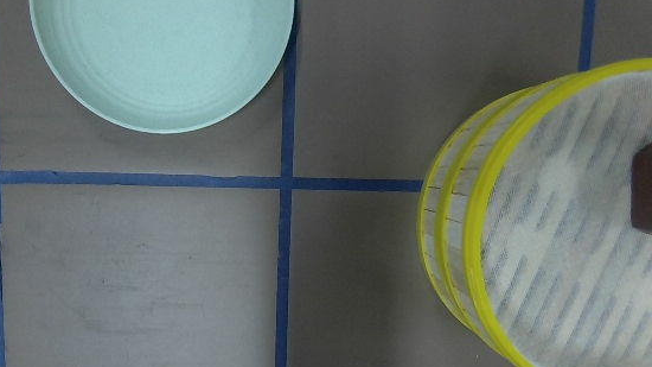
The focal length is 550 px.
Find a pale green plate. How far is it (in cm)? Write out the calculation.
Position in the image: (163, 36)
Edges: (37, 39), (287, 39)
Size in the image = 287 - 37 = 250 px
True size ≈ 19.0 cm
Depth = focal length * true size / size in the image = 550 * 19.0 / 250 = 41.8 cm
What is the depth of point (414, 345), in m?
0.477
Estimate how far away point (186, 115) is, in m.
0.442
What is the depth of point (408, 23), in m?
0.445
